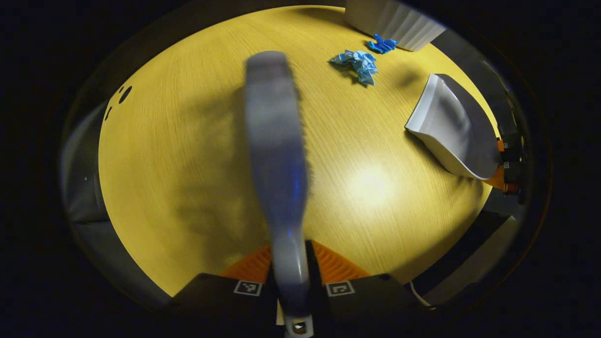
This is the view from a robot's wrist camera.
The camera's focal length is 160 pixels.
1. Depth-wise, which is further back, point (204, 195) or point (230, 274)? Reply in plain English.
Point (204, 195) is further.
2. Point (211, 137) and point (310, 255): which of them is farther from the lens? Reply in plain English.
It's point (211, 137).
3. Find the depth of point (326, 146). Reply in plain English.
That's 15.4 cm.
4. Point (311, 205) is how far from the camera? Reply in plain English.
About 14.9 cm from the camera.
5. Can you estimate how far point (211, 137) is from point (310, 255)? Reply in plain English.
Approximately 15.7 cm.
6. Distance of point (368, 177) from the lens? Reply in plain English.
Depth: 15.3 cm.
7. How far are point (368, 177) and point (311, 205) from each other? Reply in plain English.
Roughly 6.7 cm in a straight line.
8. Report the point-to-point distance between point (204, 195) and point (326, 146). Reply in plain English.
Estimated: 13.8 cm.
